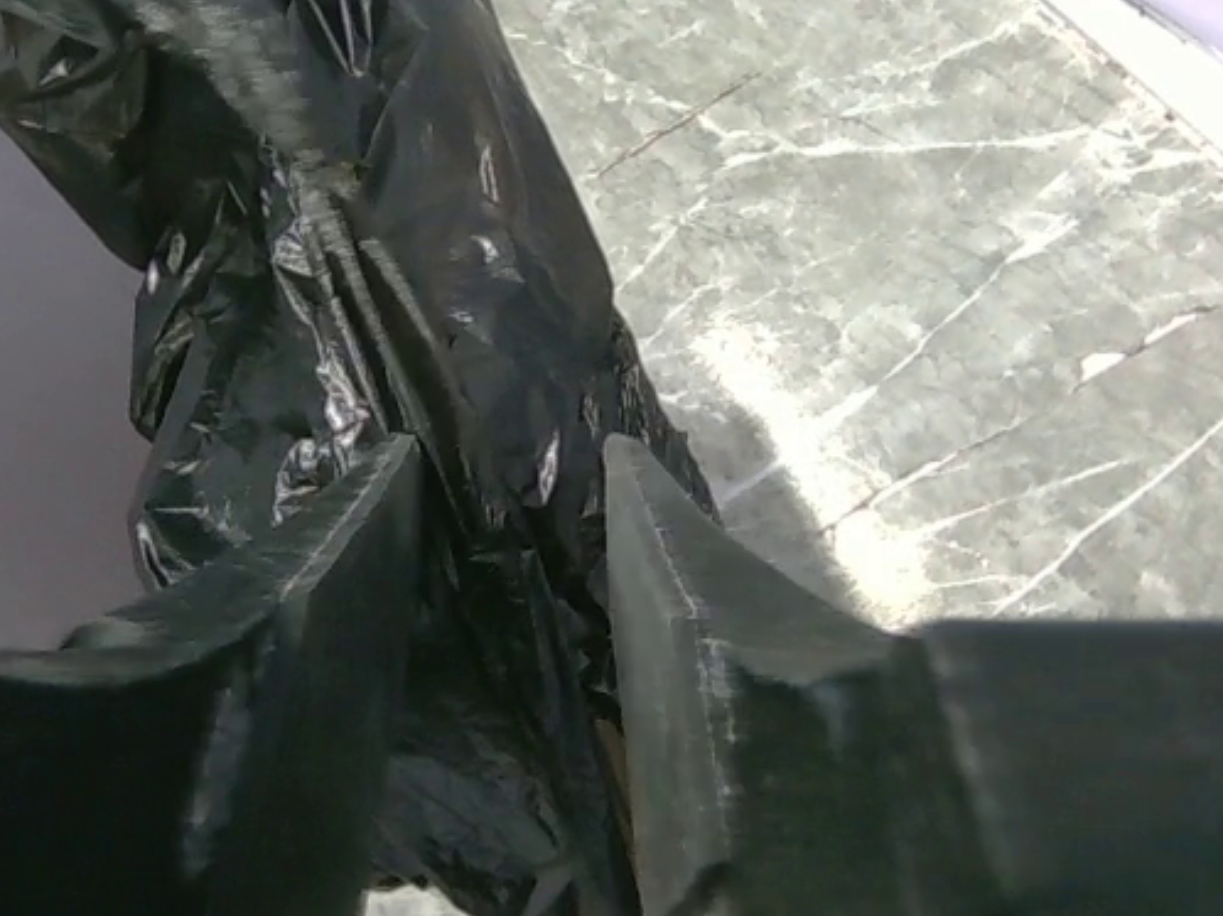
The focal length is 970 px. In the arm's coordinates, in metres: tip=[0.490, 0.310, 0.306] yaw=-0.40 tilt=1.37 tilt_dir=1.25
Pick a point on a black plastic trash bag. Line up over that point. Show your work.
Black plastic trash bag: at (349, 293)
Where the gripper would land: (517, 462)
Error right in the picture ≈ -0.028 m
Error up in the picture ≈ 0.031 m
Picture right, in the arm's axes = (cos(yaw), sin(yaw)) = (cos(-0.40), sin(-0.40)) = (0.921, -0.389)
Picture up, in the arm's axes = (-sin(yaw), cos(yaw)) = (0.389, 0.921)
Move = error right * picture right + error up * picture up = -0.028 * (0.921, -0.389) + 0.031 * (0.389, 0.921) = (-0.014, 0.039) m
Target = tip + move = (0.490, 0.310) + (-0.014, 0.039) = (0.476, 0.349) m
Length of the move = sqrt((-0.014)^2 + 0.039^2) = 0.041 m
Already lined up (within 0.02 m)? 0.041 >= 0.02, so no
